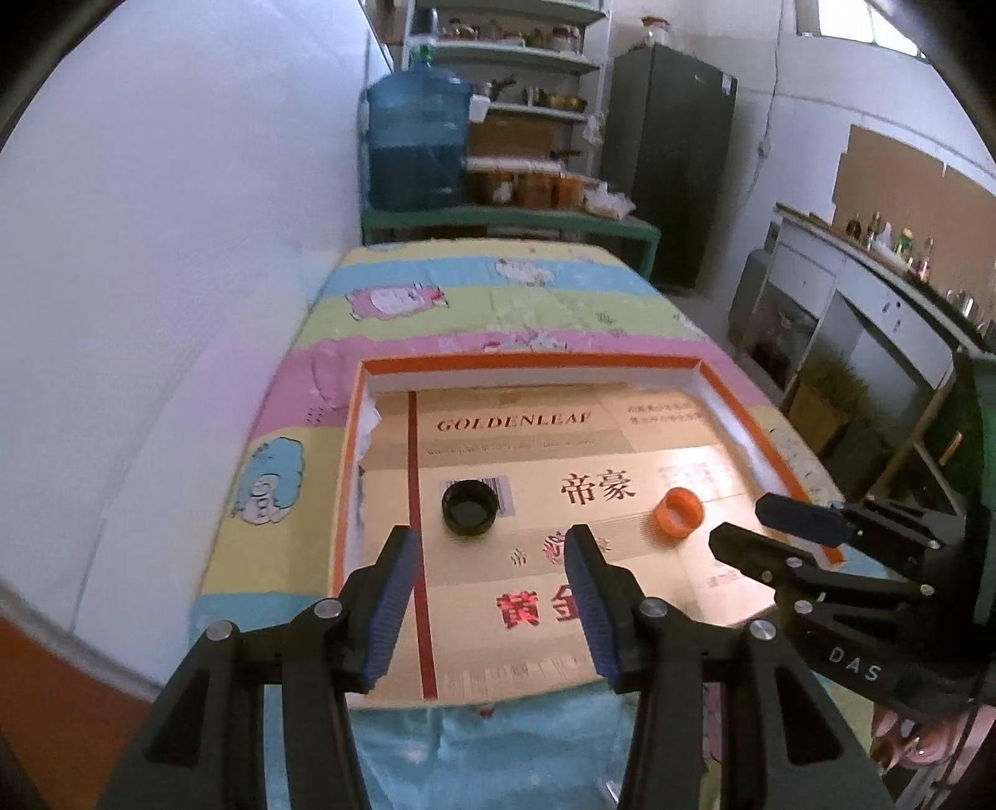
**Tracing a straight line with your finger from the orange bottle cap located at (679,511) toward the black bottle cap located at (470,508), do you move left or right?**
left

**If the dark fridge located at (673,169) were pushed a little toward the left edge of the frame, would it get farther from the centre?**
no

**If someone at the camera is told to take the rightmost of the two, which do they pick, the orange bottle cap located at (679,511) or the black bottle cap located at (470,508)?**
the orange bottle cap

